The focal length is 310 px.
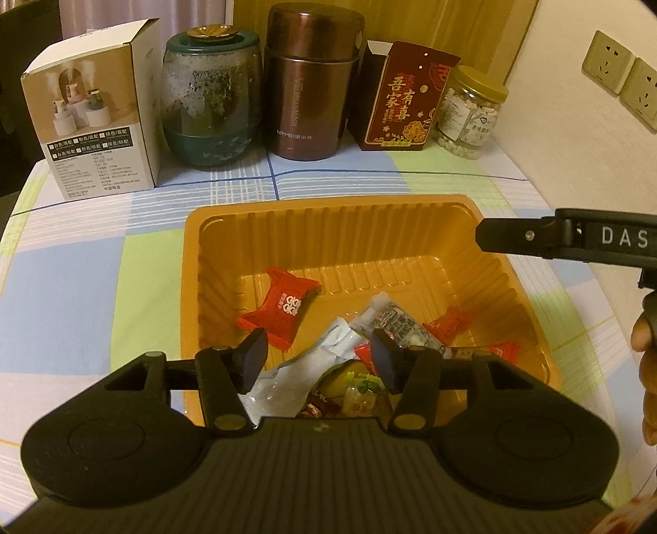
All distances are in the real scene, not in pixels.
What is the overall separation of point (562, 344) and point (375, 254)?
0.261m

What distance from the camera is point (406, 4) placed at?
12.20 inches

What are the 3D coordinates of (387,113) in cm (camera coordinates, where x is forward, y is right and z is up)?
(36.7, 8.9, 19.4)

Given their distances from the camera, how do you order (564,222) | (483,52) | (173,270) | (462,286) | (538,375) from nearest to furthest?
(564,222)
(538,375)
(173,270)
(462,286)
(483,52)

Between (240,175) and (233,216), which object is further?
(240,175)

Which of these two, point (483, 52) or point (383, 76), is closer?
point (383, 76)

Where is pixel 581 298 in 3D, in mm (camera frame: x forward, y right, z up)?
(319, 376, -55)

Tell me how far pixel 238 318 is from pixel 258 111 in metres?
0.241

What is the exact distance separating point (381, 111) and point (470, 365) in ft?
1.181

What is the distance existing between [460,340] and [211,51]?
14.56 inches

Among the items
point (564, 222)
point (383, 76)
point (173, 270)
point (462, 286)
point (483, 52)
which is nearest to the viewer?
point (564, 222)

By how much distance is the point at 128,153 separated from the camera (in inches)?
10.54

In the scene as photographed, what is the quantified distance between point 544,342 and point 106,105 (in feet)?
1.477

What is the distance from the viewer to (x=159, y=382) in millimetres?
73

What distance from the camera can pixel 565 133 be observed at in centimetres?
36.3

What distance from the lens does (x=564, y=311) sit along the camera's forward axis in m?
0.300

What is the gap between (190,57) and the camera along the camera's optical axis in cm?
23.3

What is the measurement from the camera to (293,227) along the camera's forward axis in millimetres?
256

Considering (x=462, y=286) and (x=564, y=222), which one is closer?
(x=564, y=222)

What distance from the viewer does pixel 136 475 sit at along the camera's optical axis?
0.124ft

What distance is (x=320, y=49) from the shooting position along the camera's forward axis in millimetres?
271

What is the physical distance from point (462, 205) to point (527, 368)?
16.7 cm

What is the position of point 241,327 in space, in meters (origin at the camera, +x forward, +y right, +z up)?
(0.240, -0.064, -0.055)
